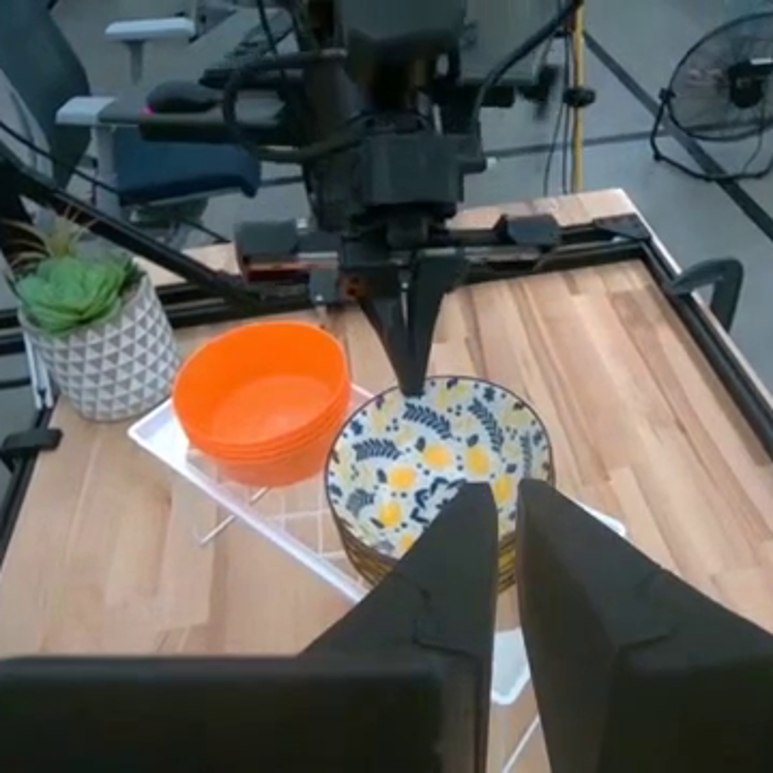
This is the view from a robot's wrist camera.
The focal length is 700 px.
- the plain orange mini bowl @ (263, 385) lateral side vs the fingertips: left
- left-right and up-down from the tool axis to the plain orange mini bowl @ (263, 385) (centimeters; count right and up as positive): [-15, -13]
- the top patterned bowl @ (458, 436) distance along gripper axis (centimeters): 30
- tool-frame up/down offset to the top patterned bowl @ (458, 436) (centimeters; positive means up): -12
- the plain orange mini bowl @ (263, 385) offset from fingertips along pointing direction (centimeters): 40
